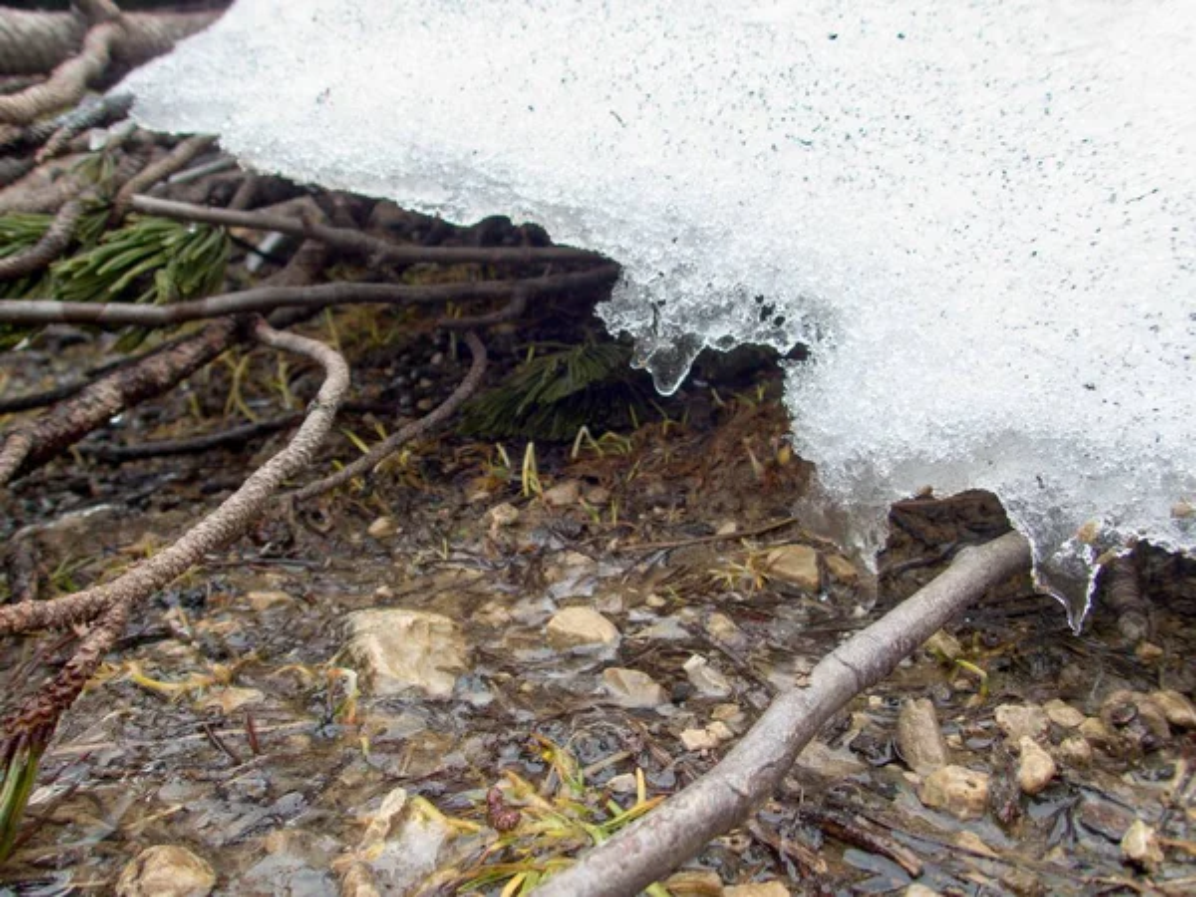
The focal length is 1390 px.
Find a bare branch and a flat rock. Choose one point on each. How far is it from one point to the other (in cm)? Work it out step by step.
Bare branch: pixel (407, 429), depth: about 100.2 cm
Flat rock: pixel (405, 650), depth: about 83.3 cm
Difference across the image: about 13.6 cm
Depth difference = 100.2 - 83.3 = 16.9 cm
Straight-line distance = sqrt(difference across the image^2 + depth difference^2) = sqrt(13.6^2 + 16.9^2) = 21.7 cm
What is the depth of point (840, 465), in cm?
85.1
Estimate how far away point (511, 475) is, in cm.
102.2
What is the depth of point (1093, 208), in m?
0.851
